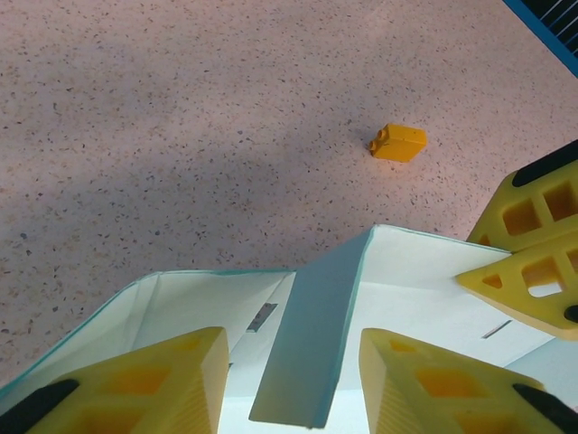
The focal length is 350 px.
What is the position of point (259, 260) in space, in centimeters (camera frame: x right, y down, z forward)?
(-2.1, 3.2, 25.7)

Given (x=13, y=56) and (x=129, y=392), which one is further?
(x=13, y=56)

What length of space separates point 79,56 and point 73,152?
9.2 centimetres

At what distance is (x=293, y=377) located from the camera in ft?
0.288

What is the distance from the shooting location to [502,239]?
11.6cm

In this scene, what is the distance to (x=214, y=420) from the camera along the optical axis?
8.0cm

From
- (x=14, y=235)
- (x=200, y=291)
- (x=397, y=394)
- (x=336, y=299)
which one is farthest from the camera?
(x=14, y=235)

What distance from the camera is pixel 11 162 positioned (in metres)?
0.236

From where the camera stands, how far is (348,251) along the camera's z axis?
0.322 feet

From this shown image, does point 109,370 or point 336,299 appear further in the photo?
point 336,299

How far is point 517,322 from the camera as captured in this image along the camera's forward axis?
18.2cm

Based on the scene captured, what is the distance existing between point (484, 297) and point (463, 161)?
283 millimetres

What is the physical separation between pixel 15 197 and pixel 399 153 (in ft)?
0.983

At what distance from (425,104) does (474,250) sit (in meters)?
0.314

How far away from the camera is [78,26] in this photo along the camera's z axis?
0.967 feet

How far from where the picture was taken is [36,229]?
22.4 cm

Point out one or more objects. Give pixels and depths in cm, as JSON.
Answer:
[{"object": "box", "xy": [424, 298], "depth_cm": 13.9}]

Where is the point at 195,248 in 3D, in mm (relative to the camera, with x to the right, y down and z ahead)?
(-66, 22, 248)
